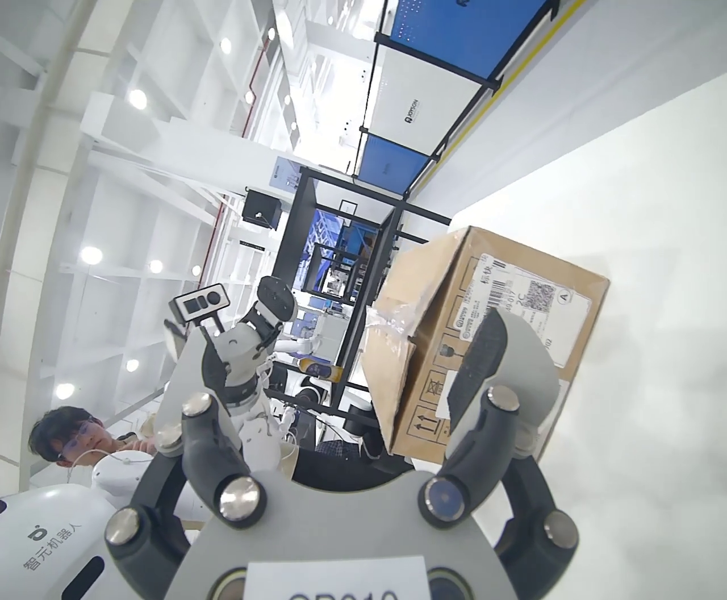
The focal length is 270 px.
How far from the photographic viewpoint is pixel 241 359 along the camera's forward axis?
303 mm

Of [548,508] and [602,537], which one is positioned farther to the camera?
[602,537]

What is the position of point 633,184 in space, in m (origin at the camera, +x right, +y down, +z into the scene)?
(0.276, -0.114, 0.250)

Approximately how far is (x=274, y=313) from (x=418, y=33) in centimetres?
281.0

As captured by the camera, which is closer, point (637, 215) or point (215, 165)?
point (637, 215)

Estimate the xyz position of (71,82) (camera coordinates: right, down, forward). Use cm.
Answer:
(-317.1, -241.1, 266.3)

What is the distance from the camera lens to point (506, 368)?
0.251ft

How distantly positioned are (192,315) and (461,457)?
359mm

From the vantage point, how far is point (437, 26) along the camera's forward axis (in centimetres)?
193.8

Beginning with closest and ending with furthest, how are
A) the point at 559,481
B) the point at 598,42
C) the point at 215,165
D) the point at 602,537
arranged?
the point at 602,537 < the point at 559,481 < the point at 598,42 < the point at 215,165

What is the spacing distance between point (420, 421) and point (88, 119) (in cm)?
444.2

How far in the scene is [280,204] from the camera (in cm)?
365.0

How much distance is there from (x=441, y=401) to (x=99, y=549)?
19.37 inches

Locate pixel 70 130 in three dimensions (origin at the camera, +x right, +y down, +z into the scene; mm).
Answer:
(-3191, -1878, 2764)

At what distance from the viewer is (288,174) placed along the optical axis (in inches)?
141.91

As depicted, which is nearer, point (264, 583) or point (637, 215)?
point (264, 583)

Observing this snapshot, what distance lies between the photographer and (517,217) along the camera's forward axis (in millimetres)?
455

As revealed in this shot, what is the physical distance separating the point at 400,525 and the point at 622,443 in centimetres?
26.6

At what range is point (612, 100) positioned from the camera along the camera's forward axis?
3.391 ft

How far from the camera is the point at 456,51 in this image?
2.10 m

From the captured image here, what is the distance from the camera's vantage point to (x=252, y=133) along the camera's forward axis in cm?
454.3

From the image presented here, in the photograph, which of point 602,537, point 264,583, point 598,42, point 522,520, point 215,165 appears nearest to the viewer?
point 264,583

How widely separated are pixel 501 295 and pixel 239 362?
282 mm
